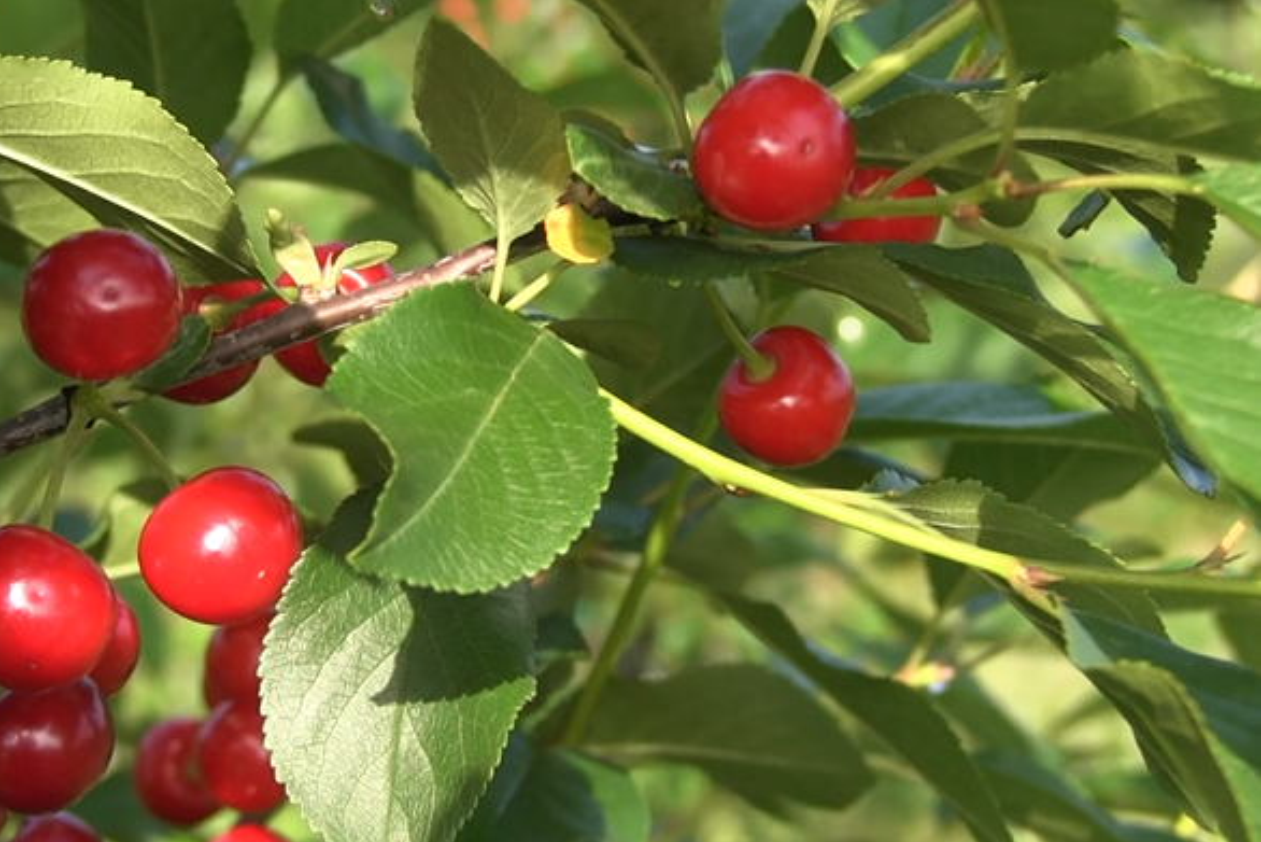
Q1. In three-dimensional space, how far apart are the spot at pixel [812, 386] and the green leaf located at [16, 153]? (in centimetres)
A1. Around 9.4 cm, point to point.

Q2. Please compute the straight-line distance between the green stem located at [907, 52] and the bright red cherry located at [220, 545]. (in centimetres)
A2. Somewhere around 9.4 cm.

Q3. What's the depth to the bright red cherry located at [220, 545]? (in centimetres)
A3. Roughly 28.0 cm.

